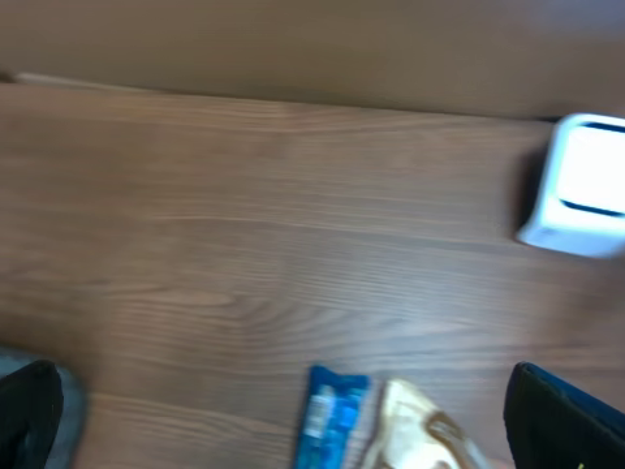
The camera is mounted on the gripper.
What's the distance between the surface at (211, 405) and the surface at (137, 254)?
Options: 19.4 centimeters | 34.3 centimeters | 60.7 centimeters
19.4 centimeters

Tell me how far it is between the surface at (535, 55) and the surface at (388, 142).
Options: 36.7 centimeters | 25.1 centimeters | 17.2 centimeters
17.2 centimeters

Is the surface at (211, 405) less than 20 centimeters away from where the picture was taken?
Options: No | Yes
No

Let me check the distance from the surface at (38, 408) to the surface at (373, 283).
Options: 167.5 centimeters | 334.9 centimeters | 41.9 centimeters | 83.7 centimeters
41.9 centimeters

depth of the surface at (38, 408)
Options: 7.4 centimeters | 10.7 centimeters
7.4 centimeters

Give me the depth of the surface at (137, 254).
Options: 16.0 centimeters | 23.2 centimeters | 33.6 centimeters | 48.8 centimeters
48.8 centimeters

